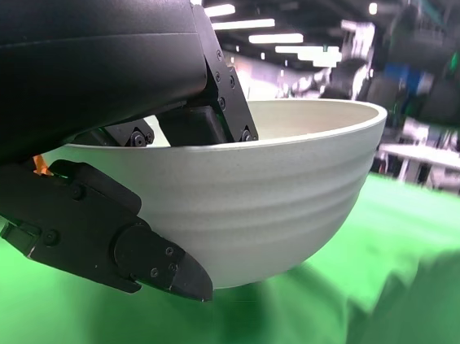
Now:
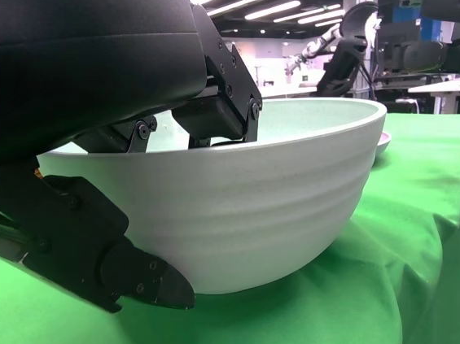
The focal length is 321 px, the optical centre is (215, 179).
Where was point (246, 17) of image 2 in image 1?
[250, 39]
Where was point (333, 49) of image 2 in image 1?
[321, 90]
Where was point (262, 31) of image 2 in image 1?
[262, 54]
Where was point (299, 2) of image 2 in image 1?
[301, 37]
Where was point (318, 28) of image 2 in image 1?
[314, 67]
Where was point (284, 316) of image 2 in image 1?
out of view
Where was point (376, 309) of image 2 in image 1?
out of view
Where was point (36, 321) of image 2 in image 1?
out of view
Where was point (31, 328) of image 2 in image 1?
out of view
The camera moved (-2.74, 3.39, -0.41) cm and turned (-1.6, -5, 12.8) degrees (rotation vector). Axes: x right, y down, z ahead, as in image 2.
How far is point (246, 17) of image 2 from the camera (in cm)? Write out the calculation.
Same point in image 1: (250, 39)
Lens distortion: small
With the camera's turn undone = (250, 39) rotated by (1.6, 5, -12.8) degrees = (245, 19)
Shift in y = 19 − 17 = 2 px, too small to triangulate
Depth ≈ 528.3 cm
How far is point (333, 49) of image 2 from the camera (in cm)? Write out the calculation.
Same point in image 1: (321, 90)
Lens distortion: small
With the camera's turn undone = (321, 90) rotated by (1.6, 5, -12.8) degrees = (329, 52)
Shift in x = 329 − 333 = -4 px, too small to triangulate
Depth ≈ 237.2 cm
